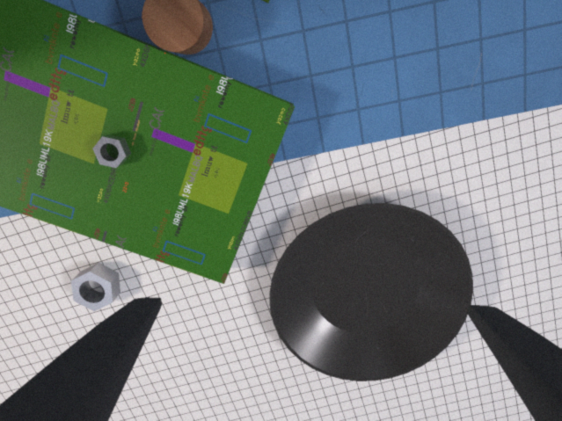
1. Distance of the nut @ (104, 154) from camera < 57 cm?
1: No
2: Yes
2
2. Distance of the book @ (163, 122) from camera < 56 cm?
1: Yes
2: No
1
3. Distance of the cylinder @ (178, 25) from camera < 37 cm?
1: No
2: Yes
2
